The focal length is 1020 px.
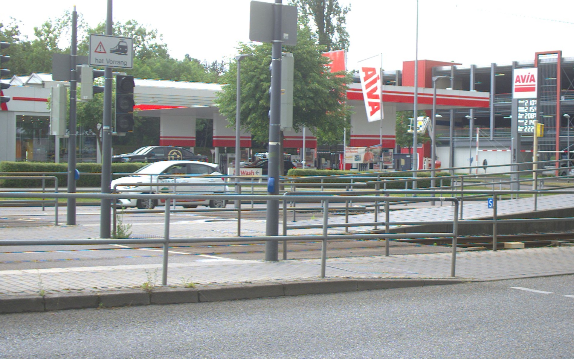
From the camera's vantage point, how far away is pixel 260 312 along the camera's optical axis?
31.6 feet

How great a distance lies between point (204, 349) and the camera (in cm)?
775

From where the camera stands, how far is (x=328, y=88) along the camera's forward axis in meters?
42.3

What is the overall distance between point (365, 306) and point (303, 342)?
196 centimetres

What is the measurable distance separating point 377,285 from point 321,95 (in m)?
31.3

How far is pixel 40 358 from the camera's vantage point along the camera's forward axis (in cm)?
732

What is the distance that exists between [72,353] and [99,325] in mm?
1166

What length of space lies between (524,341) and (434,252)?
20.7 ft

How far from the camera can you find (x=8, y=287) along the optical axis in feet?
32.2

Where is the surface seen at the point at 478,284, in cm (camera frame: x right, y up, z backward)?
(227, -126, -1201)

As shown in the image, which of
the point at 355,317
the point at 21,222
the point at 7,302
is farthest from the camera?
the point at 21,222

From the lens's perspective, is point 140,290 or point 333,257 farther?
point 333,257

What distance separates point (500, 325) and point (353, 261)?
4.31m

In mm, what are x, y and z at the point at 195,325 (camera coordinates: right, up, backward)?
(-764, -1277, -8778)

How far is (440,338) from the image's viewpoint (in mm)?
8581

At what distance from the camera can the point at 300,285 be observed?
1058 cm

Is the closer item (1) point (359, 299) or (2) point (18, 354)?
(2) point (18, 354)

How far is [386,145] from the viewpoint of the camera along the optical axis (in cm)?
6687

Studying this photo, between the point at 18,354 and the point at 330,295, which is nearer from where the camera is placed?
the point at 18,354

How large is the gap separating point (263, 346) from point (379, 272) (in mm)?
4731

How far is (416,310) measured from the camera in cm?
997

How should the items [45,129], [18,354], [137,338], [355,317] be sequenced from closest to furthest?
[18,354], [137,338], [355,317], [45,129]

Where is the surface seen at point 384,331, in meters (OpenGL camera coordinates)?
(0.86, -1.32, -8.79)
